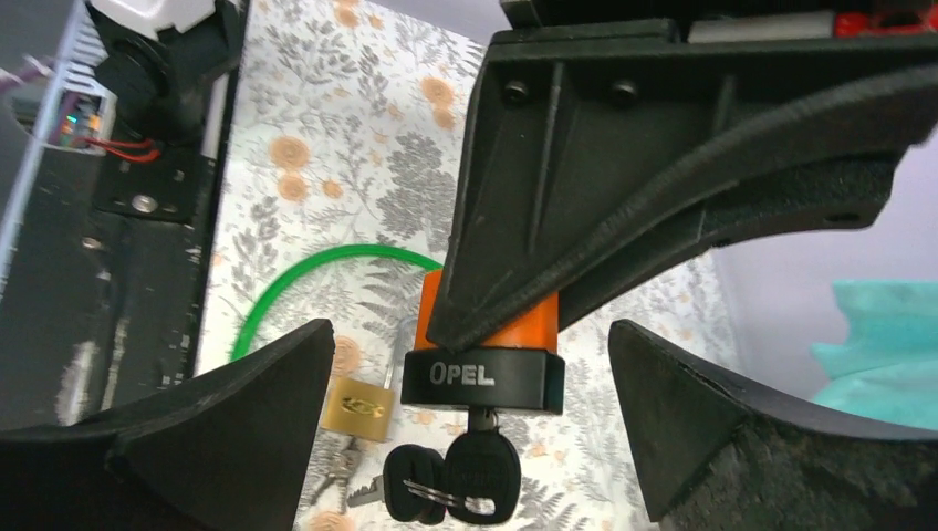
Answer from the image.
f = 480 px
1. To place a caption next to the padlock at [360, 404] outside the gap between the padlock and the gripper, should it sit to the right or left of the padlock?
left
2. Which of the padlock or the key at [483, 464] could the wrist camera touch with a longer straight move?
the padlock
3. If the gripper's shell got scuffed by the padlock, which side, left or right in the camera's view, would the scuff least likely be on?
right
